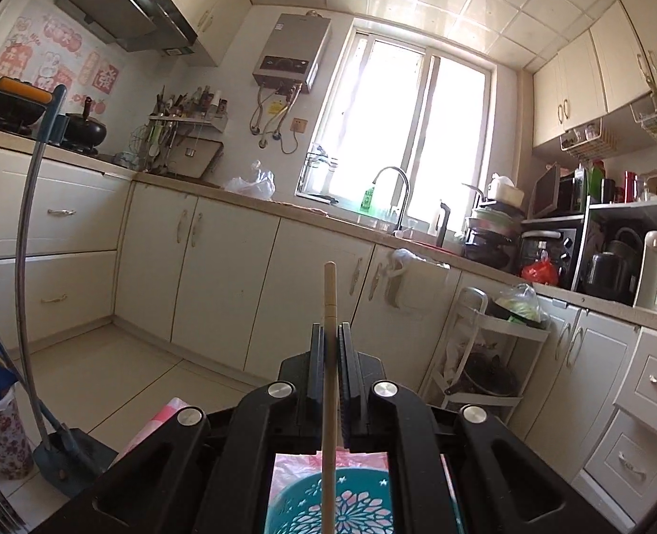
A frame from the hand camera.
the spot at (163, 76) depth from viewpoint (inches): 56.7
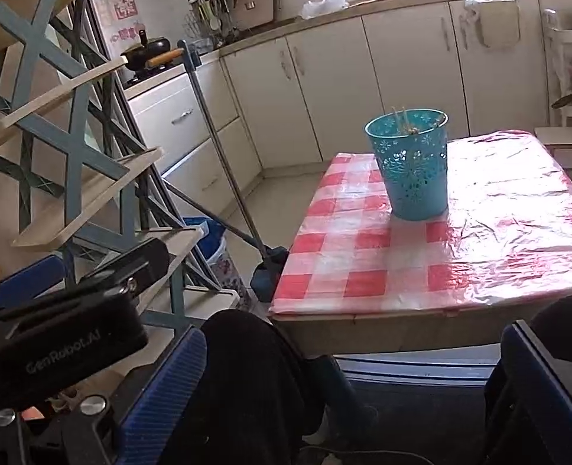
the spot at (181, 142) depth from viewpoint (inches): 61.6
